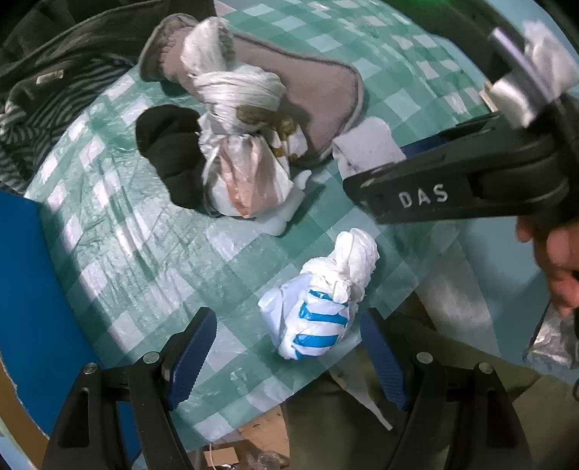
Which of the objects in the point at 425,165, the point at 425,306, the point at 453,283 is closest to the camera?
the point at 425,165

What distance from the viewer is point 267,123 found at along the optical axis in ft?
0.456

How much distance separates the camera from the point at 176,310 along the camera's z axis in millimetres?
161

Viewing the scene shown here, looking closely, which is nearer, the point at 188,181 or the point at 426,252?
the point at 188,181

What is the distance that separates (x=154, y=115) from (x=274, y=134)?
3.76 inches

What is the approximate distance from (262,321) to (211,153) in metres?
0.126

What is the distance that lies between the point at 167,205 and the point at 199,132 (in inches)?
2.51

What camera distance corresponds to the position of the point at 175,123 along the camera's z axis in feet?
0.473

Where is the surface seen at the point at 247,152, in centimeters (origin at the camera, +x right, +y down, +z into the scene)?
(-2.5, -5.1, 13.7)

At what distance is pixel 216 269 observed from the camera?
0.168m

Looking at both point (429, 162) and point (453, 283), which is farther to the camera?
point (453, 283)

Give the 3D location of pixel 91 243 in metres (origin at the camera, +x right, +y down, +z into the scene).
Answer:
(-0.187, 0.005, 0.162)

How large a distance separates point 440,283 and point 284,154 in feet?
2.506

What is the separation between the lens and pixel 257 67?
0.414ft

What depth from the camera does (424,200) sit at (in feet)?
0.231

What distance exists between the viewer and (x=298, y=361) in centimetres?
16.3

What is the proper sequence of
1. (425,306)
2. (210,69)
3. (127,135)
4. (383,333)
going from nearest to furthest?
(383,333), (210,69), (127,135), (425,306)

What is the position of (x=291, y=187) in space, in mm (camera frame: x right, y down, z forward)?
(2, -31, 151)

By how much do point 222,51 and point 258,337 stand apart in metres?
0.200

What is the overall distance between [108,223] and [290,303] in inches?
6.89

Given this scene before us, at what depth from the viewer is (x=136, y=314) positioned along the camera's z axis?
0.519 ft

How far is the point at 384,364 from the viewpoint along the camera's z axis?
75 millimetres

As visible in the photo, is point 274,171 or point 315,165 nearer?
point 274,171
